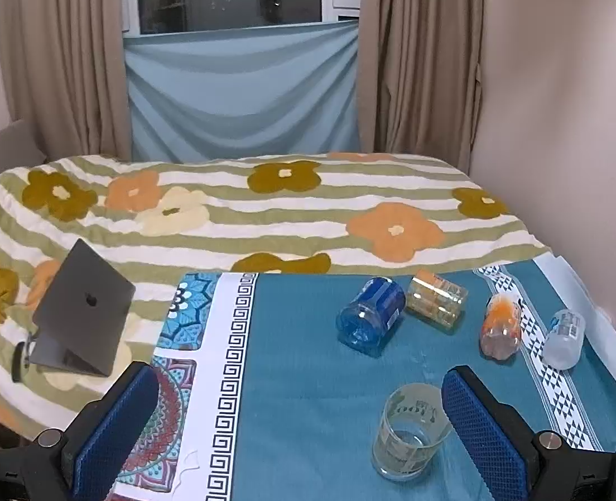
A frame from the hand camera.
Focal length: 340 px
> For the flowered striped blanket near <249, 206> and the yellow cup near <436, 299>, how much farther from the camera is the first, in cm? Digits only.
63.1
> Measure the grey laptop near <82, 318> to the orange cup near <503, 326>, straight line. Answer in cm. Digits only.
76.3
> Is the orange cup near <503, 326> further back in the scene than the spot at pixel <245, 180>?
No
> Report the depth value at the grey laptop near <82, 318>. Answer in cm. Digits only.
60.5
> How far does the blue cup near <370, 312> lie from the point of view of this shot, in cm? Digits only.
40.6
> Distance of the frosted white cup near <566, 338> from the lens, in cm? Digits only.
35.7
> Report the depth value at the teal tablecloth near <305, 429>. Answer in cm. Digits only.
34.3
> Camera distance of the spot at pixel <95, 272>, in cm? Digits only.
70.8
